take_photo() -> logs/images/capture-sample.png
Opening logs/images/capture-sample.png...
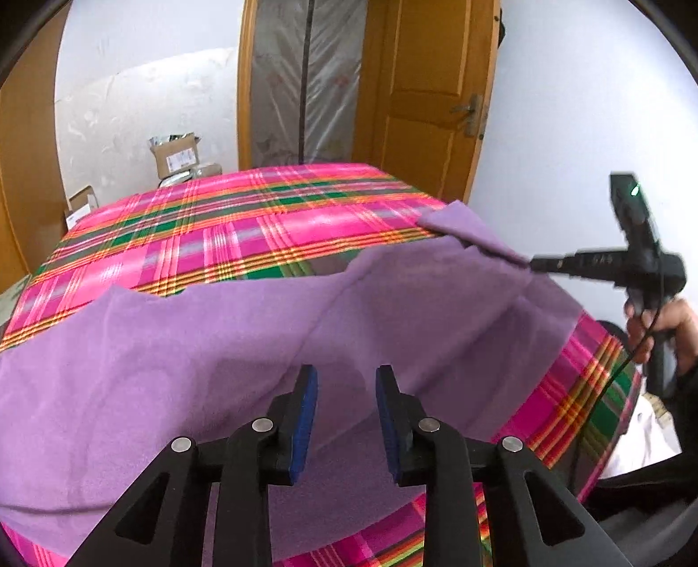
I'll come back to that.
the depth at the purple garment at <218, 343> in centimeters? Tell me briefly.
Estimated at 17.3 centimetres.
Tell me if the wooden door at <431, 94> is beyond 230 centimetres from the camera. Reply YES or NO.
NO
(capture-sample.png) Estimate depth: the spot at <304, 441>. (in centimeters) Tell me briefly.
About 7.8 centimetres.
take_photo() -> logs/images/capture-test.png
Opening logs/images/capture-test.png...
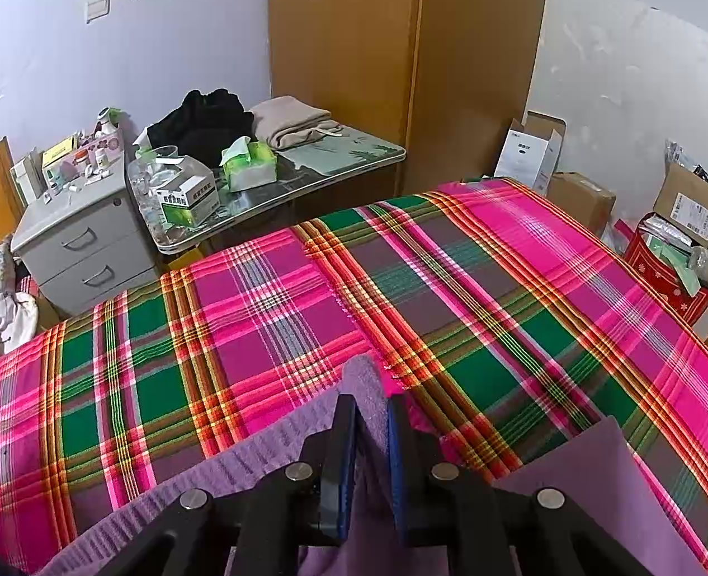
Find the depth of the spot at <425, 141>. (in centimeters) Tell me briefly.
Looks like 83.8 centimetres.
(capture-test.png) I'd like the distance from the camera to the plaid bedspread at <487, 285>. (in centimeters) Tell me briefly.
Roughly 27.1 centimetres from the viewpoint.
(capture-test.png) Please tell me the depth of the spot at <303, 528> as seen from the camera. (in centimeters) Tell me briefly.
I'd say 6.0 centimetres.
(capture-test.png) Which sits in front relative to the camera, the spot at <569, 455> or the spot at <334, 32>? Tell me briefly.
Pretty sure it's the spot at <569, 455>.
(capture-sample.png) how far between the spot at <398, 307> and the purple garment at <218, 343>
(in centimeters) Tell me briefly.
Roughly 14.3 centimetres in a straight line.
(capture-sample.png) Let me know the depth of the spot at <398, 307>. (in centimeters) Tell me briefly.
The spot at <398, 307> sits about 22.3 centimetres away.
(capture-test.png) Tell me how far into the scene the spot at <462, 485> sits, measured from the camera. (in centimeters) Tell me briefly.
6.4 centimetres or so.
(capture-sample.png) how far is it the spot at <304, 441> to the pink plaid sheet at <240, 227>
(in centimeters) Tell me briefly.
Best guess: 32.1 centimetres.
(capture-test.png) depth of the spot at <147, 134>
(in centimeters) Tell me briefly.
70.7 centimetres from the camera.
